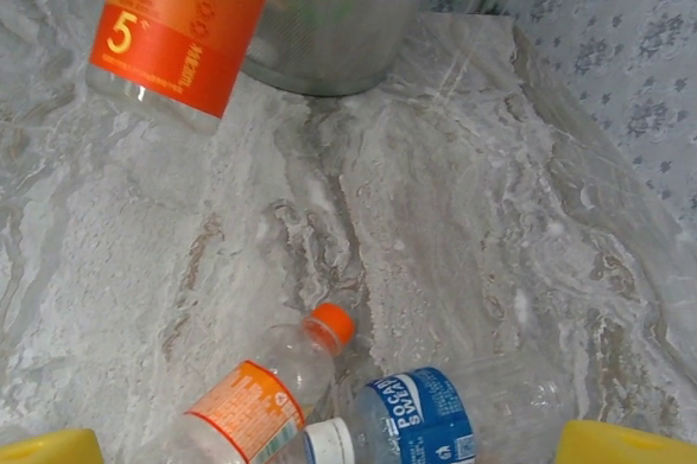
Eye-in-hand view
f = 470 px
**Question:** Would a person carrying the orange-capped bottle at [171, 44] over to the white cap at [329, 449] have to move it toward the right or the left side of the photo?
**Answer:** Right.

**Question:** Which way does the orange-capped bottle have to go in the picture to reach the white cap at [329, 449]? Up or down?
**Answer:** Down.

